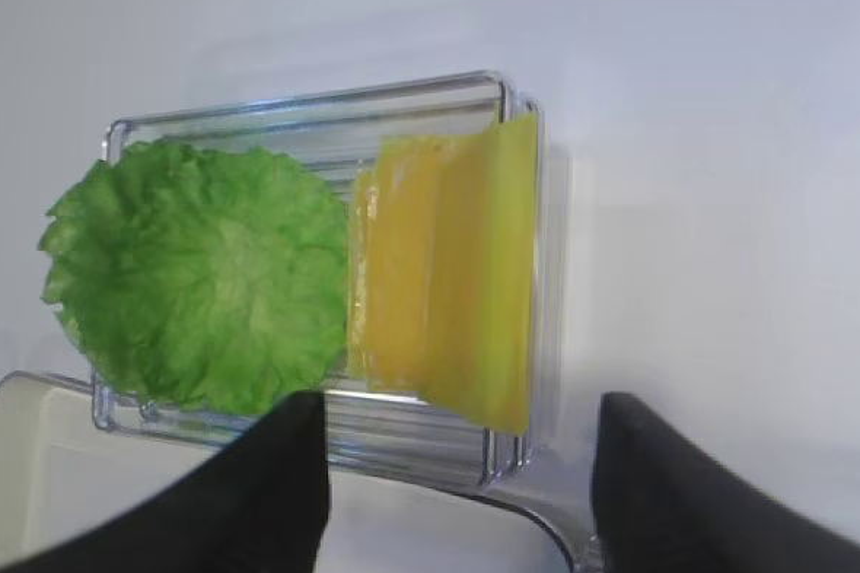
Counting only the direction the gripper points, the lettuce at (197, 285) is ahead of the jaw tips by 20.1 cm.
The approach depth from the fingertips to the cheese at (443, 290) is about 13.8 cm.
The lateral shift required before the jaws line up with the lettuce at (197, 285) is 11.9 cm to the left.
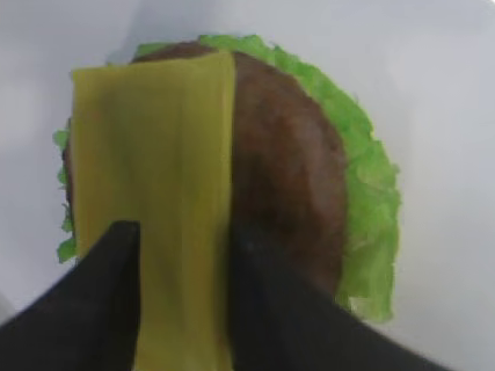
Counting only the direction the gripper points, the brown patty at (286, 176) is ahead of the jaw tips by 3.3 cm.
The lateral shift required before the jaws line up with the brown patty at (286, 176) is 2.8 cm to the right.
